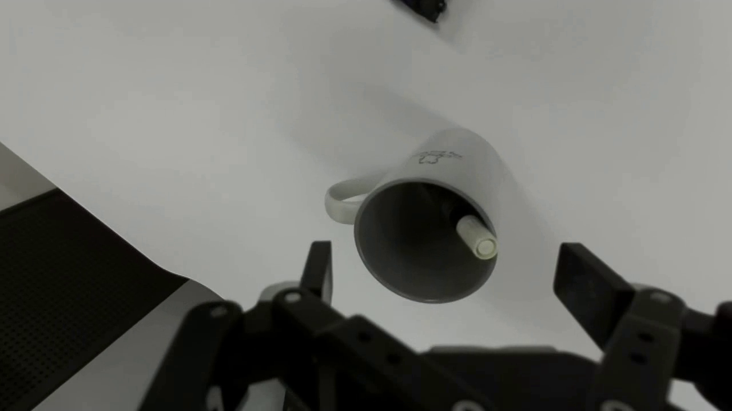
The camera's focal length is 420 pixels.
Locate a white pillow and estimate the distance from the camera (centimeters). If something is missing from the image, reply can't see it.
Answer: can't see it
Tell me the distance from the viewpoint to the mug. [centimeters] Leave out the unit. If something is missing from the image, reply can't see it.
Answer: 27
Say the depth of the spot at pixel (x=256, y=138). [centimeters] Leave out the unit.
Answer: 41
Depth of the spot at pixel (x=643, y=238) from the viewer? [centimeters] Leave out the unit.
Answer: 33
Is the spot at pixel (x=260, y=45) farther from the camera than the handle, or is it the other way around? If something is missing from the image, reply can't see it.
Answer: spot at pixel (x=260, y=45)
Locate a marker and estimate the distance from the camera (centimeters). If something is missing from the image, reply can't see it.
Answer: (x=474, y=234), 22 centimeters
